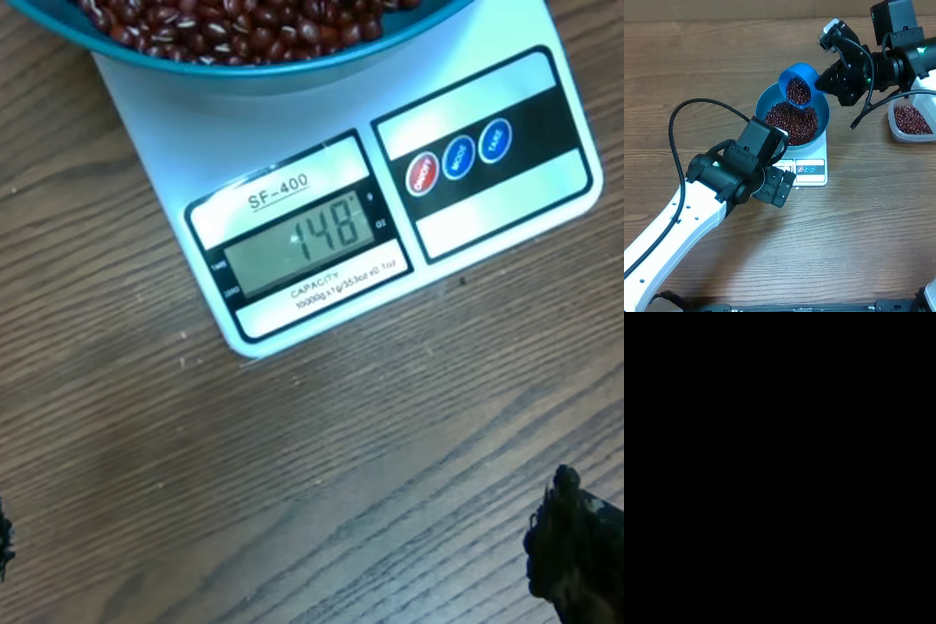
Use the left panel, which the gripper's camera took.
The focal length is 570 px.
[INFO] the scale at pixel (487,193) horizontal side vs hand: Right
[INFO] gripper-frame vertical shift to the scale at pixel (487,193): Up: 2 cm
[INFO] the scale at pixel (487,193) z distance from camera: 21 cm
